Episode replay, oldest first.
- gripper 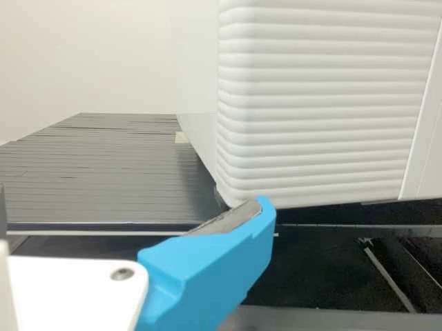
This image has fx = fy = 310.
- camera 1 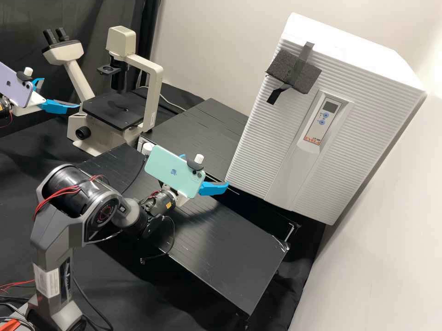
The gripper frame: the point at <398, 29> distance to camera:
6.0 inches
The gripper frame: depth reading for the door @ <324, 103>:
6.4 inches
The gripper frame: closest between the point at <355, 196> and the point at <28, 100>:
the point at <355, 196>
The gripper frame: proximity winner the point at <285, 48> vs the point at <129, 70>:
the point at <285, 48>
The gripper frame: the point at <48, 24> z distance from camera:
25.7 inches
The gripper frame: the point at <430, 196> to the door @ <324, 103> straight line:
3.7 inches
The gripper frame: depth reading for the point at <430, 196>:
7.5 inches
